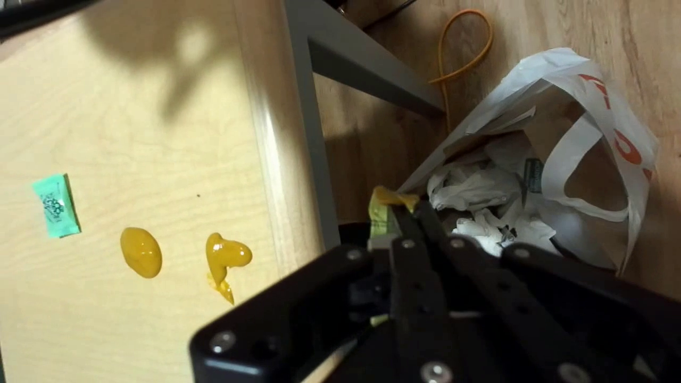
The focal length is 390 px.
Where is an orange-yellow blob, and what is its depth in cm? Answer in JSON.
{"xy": [140, 248], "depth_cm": 32.6}
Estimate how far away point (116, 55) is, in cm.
32.2
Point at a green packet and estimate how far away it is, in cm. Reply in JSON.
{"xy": [50, 188], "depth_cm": 36.3}
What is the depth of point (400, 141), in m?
1.021
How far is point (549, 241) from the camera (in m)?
0.523
